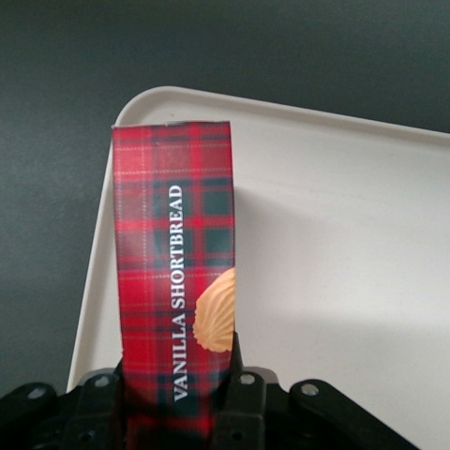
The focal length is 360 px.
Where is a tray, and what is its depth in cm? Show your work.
Position in the image: (371, 222)
Opposite edges: (294, 381), (340, 116)
Apparent span = √((340 - 294)² + (381 - 116)²) = 269 px
Real span ≈ 17.2 cm
Depth = focal length · real span / apparent span = 360 · 17.2 / 269 = 23.0 cm
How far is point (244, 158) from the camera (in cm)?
23.7
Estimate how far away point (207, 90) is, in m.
0.24
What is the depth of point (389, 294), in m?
0.23
